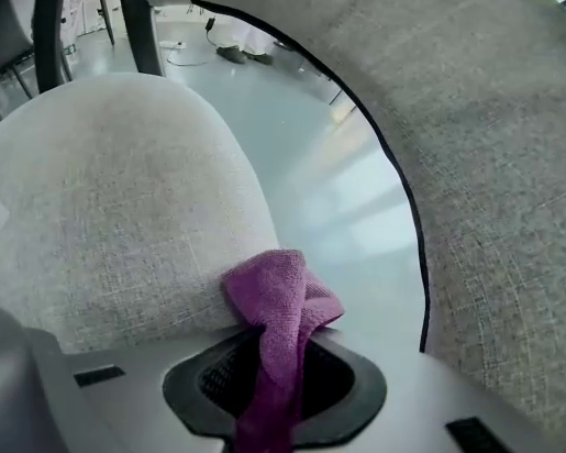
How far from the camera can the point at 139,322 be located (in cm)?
6.9

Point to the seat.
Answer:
(111, 205)

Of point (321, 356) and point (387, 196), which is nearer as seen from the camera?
point (321, 356)

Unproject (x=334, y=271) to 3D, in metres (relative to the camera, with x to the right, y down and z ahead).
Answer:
(0.243, 0.206, 0.732)

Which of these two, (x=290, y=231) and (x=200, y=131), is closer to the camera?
(x=200, y=131)

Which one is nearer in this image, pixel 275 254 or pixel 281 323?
pixel 281 323

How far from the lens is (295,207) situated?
735 mm

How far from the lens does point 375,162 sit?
50.69 inches

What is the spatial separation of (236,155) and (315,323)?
0.161 m

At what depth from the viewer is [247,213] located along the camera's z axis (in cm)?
13.6

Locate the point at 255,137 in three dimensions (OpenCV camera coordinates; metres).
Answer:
(-0.134, -0.441, 0.766)

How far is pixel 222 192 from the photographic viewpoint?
0.421 feet

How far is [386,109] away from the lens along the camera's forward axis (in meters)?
0.094

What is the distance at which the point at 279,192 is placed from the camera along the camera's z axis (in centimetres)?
72.0

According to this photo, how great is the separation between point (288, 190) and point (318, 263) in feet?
1.156

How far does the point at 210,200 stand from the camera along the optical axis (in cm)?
12.1

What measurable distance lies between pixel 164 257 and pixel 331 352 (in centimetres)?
11.1

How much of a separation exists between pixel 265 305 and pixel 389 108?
0.155 metres

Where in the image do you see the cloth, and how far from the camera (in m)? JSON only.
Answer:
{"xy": [280, 304], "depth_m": 0.086}
